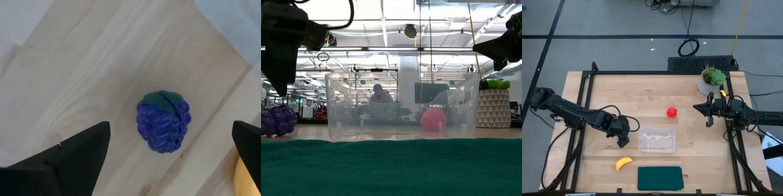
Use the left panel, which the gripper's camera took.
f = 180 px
Can you estimate how wide the grapes near (162, 121) actually is (cm)? 4.7
Distance of the grapes near (162, 121) from the lens (cm)? 14.3
